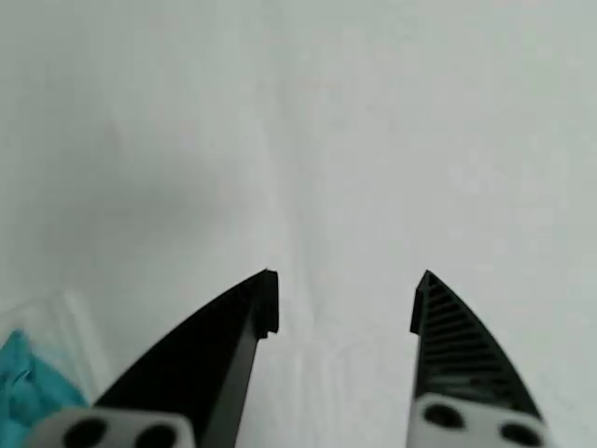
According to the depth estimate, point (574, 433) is 23.8 cm from the camera.
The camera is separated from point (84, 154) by 26.3 cm.
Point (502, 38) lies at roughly 23.5 cm from the camera.
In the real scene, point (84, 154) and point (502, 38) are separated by 25.3 cm, point to point.
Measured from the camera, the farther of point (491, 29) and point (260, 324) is point (491, 29).
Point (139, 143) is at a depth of 25.9 cm.
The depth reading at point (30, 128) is 26.6 cm.
